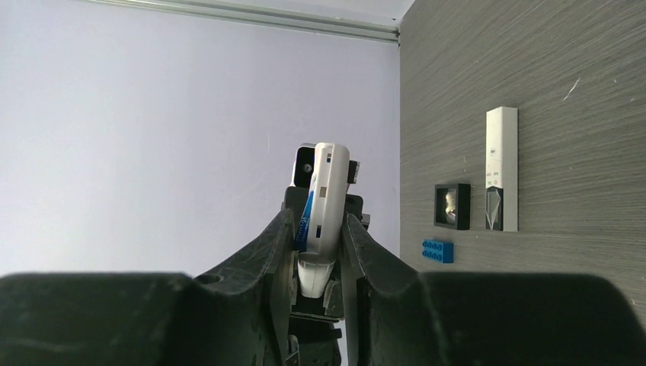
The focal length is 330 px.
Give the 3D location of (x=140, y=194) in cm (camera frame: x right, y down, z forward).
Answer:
(-40.1, 2.3, 71.2)

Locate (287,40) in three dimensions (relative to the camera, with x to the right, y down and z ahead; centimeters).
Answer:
(-9.2, -35.3, 80.8)

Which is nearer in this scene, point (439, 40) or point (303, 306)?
point (303, 306)

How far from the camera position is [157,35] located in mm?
748

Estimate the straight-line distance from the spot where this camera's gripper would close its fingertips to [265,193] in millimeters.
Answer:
629

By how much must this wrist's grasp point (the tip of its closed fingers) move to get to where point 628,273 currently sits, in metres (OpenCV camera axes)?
(0.257, 0.058, 0.124)

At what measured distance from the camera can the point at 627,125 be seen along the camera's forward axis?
0.28 meters

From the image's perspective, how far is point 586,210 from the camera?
0.31m

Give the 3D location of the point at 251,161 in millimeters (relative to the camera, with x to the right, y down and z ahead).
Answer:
(-170, -53, 764)

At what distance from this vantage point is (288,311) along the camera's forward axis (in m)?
0.12

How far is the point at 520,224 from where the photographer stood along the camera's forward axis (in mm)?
390

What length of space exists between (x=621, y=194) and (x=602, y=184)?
18 millimetres

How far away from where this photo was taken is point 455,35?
545 millimetres

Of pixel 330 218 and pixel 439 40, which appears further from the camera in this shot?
pixel 439 40

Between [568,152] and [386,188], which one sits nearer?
[568,152]

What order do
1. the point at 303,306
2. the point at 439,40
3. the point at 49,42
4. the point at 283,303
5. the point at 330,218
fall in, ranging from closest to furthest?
1. the point at 283,303
2. the point at 330,218
3. the point at 303,306
4. the point at 439,40
5. the point at 49,42

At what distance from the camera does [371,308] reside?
0.201 feet

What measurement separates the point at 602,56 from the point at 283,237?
0.36m

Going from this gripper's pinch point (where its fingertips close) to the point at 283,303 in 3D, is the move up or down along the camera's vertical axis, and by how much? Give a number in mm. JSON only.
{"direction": "down", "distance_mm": 21}

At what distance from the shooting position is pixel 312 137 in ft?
2.61

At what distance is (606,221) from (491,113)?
0.18 metres

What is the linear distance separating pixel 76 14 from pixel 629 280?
3.360ft

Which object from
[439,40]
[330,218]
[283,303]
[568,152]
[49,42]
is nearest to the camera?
[283,303]

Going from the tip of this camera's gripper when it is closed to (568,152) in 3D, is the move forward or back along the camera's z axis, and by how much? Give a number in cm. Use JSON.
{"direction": "forward", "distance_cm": 18.2}

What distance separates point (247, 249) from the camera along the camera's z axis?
0.10m

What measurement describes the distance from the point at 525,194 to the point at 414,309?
410mm
